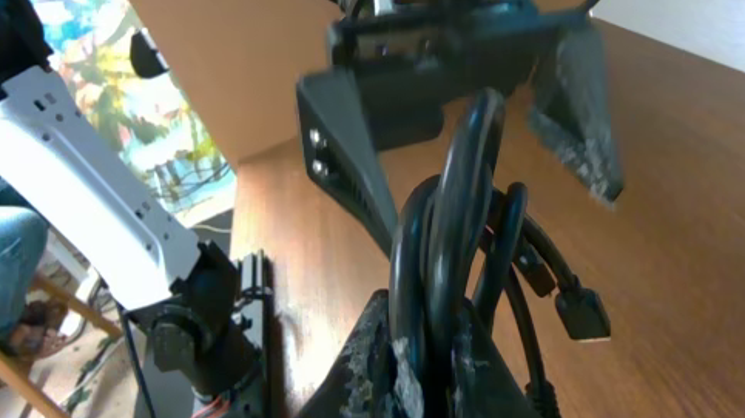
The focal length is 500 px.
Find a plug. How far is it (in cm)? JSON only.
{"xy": [583, 315], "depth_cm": 17.3}
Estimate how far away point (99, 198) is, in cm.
36.9
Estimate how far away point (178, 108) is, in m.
2.461
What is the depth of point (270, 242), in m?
0.727
